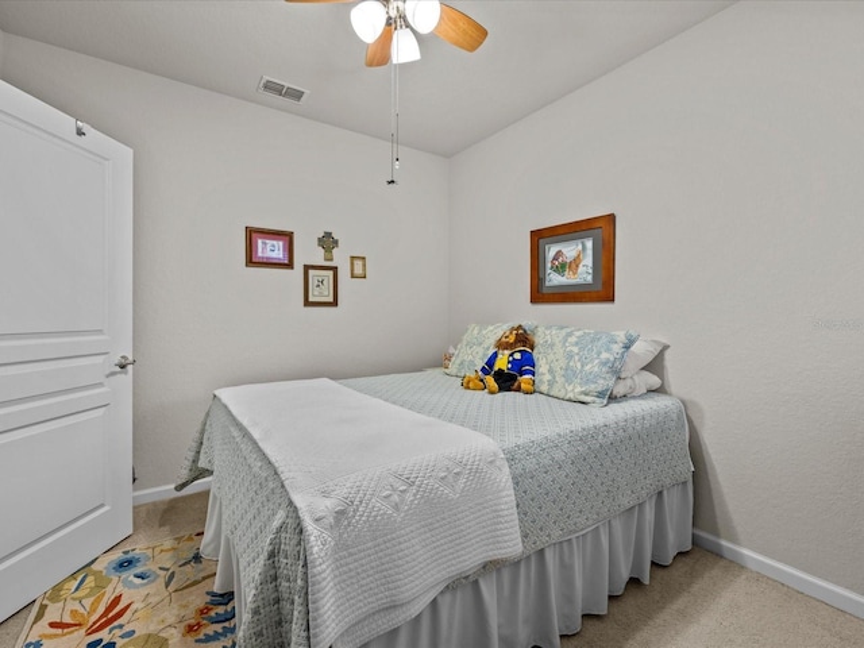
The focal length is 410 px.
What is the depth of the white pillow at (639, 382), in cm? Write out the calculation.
Opposite edges: (610, 396), (660, 379)
Actual size ~ 27.3 cm
Apparent size = sqrt((660 - 610)**2 + (396 - 379)**2) = 53 px
Depth = focal length * actual size / apparent size = 410 * 27.3 / 53 = 211.2 cm
